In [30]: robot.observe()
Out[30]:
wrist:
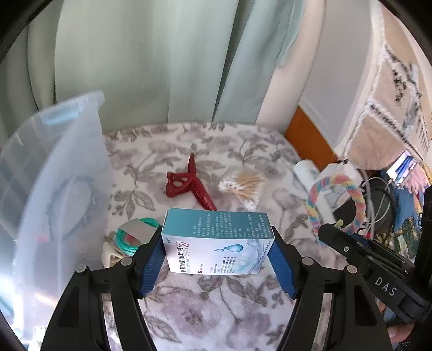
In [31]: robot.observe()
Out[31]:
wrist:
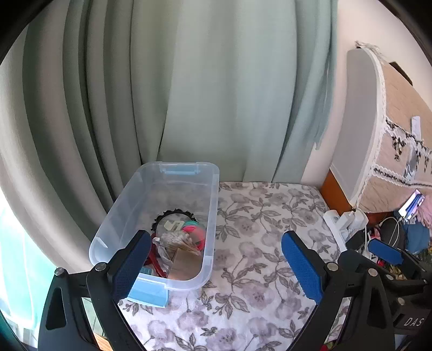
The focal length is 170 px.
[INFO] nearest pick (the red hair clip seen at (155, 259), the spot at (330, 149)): The red hair clip seen at (155, 259)
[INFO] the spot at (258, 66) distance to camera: 31.5 cm
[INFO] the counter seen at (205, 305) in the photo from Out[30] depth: 17.0 cm
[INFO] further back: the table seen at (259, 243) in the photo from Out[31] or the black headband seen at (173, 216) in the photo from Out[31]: The black headband
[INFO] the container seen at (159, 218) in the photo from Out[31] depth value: 45.1 cm
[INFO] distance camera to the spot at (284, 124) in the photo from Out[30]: 43.4 cm
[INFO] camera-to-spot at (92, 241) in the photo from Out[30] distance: 18.7 cm
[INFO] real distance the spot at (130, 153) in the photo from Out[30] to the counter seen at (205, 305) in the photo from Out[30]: 31.1 cm
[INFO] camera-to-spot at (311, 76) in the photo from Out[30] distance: 27.8 cm
